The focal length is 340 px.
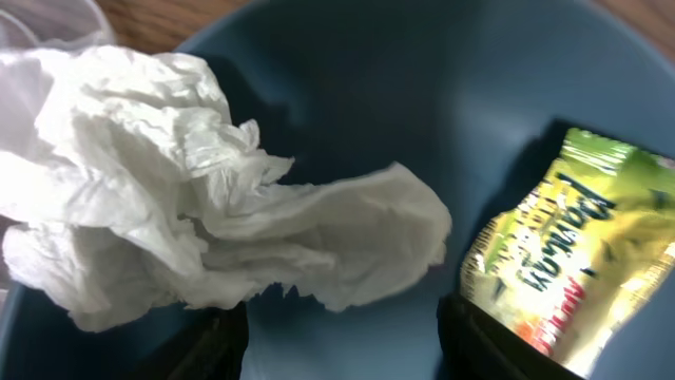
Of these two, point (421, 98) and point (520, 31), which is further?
point (421, 98)

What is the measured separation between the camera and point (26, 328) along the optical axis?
2.62 inches

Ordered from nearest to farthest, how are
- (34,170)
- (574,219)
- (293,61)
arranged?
(34,170) → (293,61) → (574,219)

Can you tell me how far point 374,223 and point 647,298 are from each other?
10.4 cm

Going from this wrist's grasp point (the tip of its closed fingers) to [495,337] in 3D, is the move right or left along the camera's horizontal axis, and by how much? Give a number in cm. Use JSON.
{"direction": "right", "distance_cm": 3.2}

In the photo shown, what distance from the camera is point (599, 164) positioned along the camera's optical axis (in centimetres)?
11.8

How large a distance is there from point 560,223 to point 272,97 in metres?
0.11

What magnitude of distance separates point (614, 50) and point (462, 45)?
0.04 metres

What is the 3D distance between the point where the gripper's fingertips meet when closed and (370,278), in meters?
0.01

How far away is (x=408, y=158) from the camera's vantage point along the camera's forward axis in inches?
5.18

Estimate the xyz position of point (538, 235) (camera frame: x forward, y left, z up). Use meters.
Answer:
(0.126, -0.074, -0.017)

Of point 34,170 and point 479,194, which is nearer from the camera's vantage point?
point 34,170

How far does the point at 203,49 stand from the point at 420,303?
111mm

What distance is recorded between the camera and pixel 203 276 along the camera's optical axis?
7.4cm

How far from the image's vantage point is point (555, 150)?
12.6 cm

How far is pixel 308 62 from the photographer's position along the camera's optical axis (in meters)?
0.10

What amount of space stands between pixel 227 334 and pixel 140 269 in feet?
0.08

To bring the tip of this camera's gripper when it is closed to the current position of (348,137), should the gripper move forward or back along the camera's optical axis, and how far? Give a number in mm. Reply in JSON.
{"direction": "forward", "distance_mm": 28}

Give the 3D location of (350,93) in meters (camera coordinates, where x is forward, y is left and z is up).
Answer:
(0.114, -0.003, 0.032)

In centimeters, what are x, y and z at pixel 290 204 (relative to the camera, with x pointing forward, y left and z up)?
(8.3, 1.2, -0.3)

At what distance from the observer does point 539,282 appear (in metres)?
0.12

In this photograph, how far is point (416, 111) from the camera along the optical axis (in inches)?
4.95

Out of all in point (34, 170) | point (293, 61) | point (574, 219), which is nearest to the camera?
point (34, 170)

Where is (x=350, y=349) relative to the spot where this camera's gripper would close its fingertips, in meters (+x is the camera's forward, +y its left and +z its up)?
(0.027, -0.005, -0.023)

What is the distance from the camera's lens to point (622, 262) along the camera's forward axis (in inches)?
4.63

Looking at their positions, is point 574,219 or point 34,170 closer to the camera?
point 34,170

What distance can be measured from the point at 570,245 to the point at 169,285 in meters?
0.13
